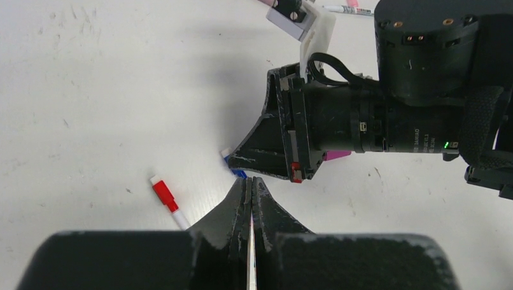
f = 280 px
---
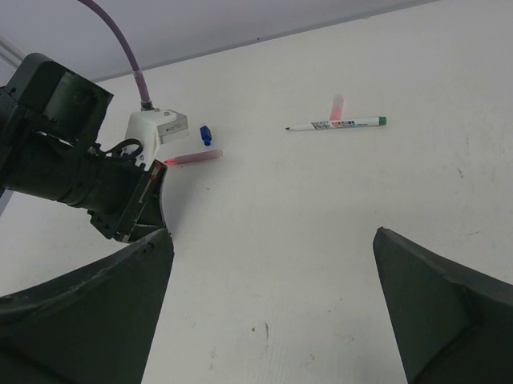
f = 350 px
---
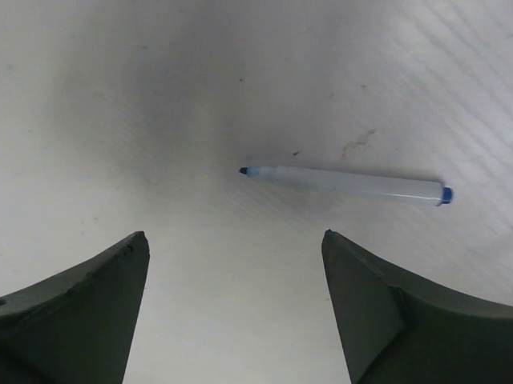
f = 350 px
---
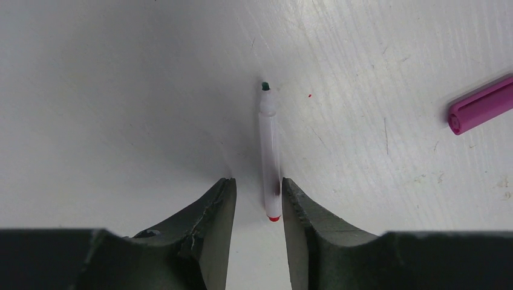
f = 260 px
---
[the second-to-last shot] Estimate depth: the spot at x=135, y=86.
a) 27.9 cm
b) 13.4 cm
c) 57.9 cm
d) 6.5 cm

b

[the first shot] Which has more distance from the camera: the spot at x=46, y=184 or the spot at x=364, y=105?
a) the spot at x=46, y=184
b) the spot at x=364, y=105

a

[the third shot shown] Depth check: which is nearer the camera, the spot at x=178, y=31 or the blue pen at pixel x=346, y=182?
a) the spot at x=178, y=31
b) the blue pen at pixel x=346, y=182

a

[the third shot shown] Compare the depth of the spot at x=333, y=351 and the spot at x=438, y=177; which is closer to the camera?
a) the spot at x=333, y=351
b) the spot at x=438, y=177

b

